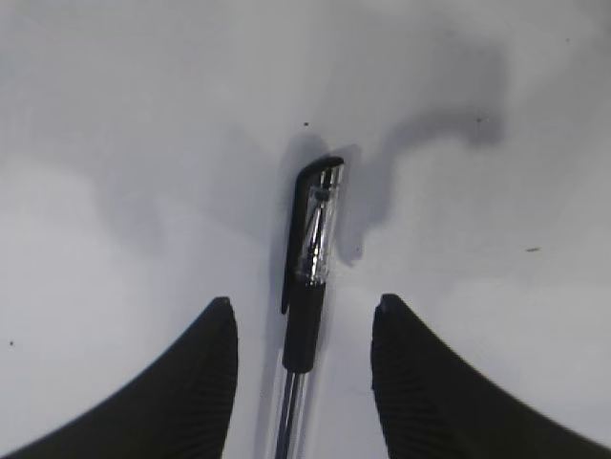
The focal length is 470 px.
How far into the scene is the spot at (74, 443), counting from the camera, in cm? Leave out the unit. 6.2
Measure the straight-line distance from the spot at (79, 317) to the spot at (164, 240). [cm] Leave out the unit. 3.8
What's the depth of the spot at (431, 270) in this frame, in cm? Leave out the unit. 15.0
